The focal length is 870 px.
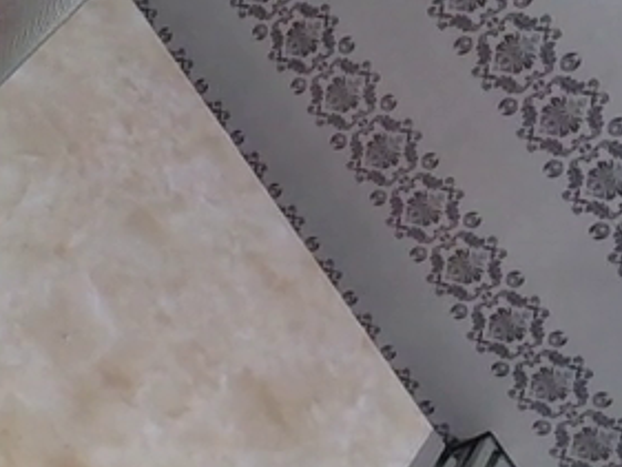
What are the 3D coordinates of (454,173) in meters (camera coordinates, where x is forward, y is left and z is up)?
(0.735, -0.116, 0.049)

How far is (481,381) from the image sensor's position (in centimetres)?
76.7

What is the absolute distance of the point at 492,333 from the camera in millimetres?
754

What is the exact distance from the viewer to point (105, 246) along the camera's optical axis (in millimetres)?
530

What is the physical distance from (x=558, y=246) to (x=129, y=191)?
13.60 inches

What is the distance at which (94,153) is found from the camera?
1.881 ft

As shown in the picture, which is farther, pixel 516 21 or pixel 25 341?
pixel 516 21

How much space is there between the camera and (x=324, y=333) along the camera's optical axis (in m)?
0.667

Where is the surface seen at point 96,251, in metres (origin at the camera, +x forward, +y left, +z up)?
(0.524, 0.132, -0.011)

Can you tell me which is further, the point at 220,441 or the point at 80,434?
the point at 220,441

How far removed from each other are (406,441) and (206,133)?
0.285 m

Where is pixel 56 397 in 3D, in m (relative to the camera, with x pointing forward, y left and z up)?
(0.440, 0.132, -0.085)

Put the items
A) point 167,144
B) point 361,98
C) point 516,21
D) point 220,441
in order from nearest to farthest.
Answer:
point 220,441, point 167,144, point 516,21, point 361,98

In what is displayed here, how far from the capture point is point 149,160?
0.616m

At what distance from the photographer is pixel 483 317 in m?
0.754

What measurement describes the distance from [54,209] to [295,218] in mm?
320

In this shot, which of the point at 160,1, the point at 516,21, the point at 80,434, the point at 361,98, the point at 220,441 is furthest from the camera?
the point at 160,1

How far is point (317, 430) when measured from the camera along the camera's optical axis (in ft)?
1.953

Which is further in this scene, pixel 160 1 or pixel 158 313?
pixel 160 1

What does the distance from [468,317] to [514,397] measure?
0.078 metres

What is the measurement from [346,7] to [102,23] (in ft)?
0.667

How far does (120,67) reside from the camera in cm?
65.5

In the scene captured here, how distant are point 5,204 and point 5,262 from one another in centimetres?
4.1
